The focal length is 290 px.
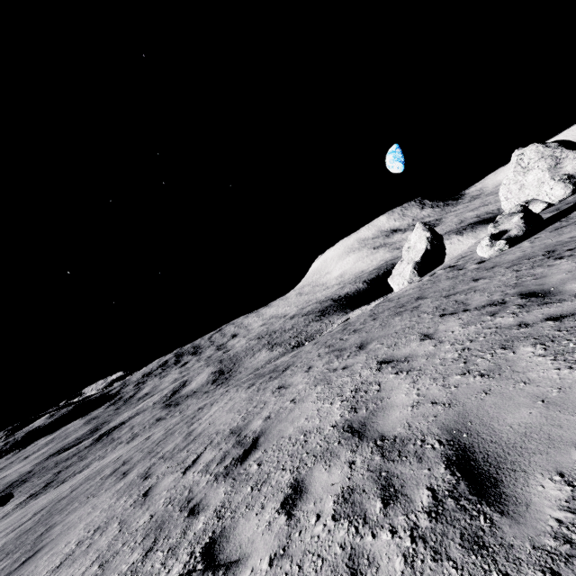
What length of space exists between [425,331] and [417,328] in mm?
609

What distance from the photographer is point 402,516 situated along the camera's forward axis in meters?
2.26

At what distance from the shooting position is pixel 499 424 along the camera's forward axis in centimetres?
261

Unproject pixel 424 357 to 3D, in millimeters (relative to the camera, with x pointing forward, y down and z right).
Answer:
(4973, 1204, 2354)

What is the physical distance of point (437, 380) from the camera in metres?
3.97

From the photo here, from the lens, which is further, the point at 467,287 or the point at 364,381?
the point at 467,287

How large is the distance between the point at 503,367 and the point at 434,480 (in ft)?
5.90

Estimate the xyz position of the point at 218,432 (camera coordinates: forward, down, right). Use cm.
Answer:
(791, 397, -192)

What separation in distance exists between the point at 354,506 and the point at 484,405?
1653 millimetres

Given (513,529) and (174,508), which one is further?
(174,508)

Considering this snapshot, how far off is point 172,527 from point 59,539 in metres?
4.53

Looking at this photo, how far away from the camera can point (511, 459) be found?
86.9 inches

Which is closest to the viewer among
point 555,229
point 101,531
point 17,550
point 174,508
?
point 174,508

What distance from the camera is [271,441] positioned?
205 inches

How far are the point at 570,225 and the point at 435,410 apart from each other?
1004 cm

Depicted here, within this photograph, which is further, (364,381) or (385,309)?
(385,309)

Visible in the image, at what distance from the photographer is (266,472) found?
4191 millimetres

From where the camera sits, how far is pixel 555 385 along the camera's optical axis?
8.84 ft

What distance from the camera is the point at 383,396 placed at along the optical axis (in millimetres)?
4410

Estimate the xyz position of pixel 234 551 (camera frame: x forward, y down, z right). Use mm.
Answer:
(2941, 2689, -547)

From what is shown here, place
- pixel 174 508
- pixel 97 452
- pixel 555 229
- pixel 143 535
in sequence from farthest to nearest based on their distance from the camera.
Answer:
pixel 97 452
pixel 555 229
pixel 174 508
pixel 143 535

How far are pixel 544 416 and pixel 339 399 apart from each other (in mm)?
3258

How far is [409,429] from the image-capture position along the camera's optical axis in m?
3.27
